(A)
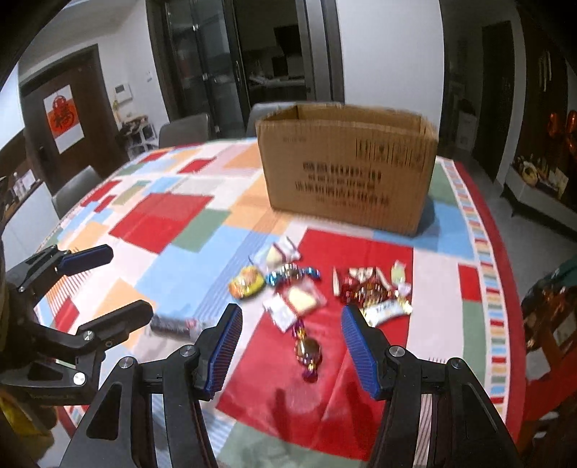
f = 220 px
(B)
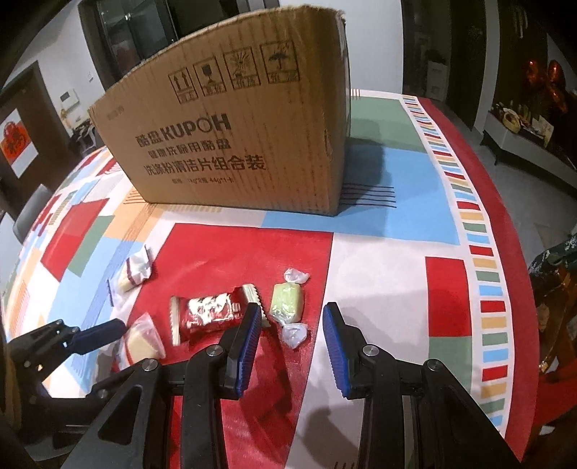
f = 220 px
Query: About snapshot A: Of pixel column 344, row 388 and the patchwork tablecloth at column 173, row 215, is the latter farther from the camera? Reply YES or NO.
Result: YES
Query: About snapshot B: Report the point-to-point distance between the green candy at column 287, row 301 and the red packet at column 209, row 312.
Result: roughly 0.049 meters
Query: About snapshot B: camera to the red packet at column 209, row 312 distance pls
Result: roughly 0.125 meters
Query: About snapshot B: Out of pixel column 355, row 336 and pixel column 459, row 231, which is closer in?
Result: pixel column 355, row 336
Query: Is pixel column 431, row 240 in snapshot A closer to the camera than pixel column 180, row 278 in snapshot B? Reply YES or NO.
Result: NO
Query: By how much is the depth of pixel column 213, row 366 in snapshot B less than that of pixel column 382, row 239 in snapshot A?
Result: 0.227 meters
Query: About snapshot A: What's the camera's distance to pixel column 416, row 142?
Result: roughly 0.193 meters
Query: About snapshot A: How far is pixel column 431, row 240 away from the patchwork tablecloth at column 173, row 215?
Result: roughly 0.468 meters
